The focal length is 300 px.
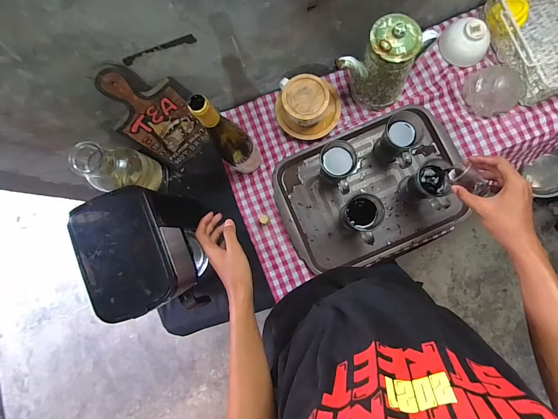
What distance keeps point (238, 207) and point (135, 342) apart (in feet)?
3.70

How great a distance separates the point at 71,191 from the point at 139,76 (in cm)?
50.8

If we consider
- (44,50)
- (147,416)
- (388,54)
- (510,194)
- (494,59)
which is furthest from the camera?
(147,416)

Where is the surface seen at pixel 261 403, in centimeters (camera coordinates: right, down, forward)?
(-2.2, 26.5, 42.7)

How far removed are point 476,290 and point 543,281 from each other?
1.17 meters

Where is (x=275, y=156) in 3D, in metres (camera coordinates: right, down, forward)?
(-0.006, -0.132, 0.738)

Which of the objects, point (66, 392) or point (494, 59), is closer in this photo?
point (494, 59)

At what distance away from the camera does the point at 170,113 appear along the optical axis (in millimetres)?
636

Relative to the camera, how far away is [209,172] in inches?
30.08

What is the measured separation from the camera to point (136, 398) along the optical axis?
4.759 feet

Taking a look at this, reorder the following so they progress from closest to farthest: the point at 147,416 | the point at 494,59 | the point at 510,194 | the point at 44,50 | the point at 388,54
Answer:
the point at 510,194
the point at 44,50
the point at 388,54
the point at 494,59
the point at 147,416

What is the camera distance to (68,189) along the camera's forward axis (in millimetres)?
889

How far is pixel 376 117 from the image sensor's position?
695mm

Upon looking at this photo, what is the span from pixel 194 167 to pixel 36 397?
1.47 m

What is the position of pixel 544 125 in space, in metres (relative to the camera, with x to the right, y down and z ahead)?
(0.611, -0.193, 0.626)

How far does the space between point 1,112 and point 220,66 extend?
1.258 ft

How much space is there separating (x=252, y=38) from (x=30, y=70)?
355 mm

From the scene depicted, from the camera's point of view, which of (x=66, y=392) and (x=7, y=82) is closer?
(x=7, y=82)

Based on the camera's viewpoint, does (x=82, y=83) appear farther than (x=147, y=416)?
No

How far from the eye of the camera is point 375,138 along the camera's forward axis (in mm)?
706

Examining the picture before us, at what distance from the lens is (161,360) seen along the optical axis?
147.2 centimetres

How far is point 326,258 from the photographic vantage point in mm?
703

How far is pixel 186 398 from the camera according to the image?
1441mm
